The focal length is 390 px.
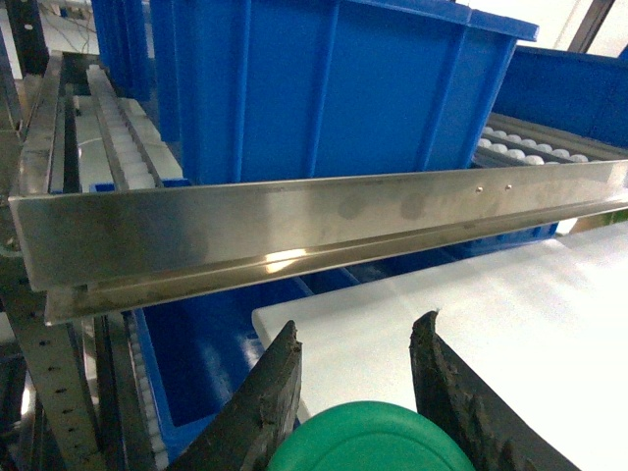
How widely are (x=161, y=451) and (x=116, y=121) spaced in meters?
0.58

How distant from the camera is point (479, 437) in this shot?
0.06 metres

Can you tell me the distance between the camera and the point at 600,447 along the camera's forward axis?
0.37 m

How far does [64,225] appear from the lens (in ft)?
0.79

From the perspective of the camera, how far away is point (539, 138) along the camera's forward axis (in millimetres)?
838

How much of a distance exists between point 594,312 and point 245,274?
1.706 feet

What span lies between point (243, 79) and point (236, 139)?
4.1cm

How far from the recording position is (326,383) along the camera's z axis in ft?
1.24

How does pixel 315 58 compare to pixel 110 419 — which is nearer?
pixel 315 58

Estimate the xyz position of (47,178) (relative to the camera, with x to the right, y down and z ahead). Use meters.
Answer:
(-0.199, -0.046, 0.283)

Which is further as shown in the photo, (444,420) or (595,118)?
(595,118)

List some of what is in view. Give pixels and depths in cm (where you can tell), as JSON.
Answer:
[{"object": "steel angle bar", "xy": [294, 230]}, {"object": "green button cap", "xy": [368, 443], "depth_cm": 6.6}]

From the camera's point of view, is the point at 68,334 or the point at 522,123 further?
the point at 522,123

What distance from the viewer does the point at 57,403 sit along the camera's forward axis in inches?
22.07

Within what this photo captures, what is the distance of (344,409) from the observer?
0.07 meters

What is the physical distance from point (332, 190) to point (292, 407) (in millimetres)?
254

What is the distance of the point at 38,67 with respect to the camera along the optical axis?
83.6 cm

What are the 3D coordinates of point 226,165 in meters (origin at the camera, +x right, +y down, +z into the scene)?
(-0.070, -0.056, 0.288)
